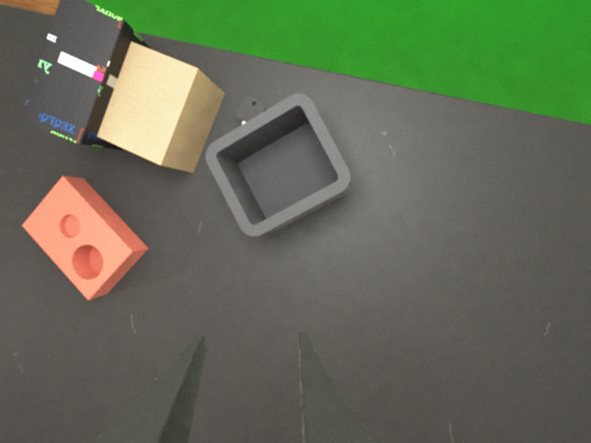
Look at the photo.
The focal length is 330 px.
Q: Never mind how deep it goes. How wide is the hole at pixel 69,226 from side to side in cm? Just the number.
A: 2.1
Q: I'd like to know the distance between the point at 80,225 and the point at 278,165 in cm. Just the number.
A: 18.0
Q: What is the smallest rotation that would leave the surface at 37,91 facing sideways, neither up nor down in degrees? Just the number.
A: 74
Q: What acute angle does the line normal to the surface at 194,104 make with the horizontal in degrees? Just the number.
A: 0
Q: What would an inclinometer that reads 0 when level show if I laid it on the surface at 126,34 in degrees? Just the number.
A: 74
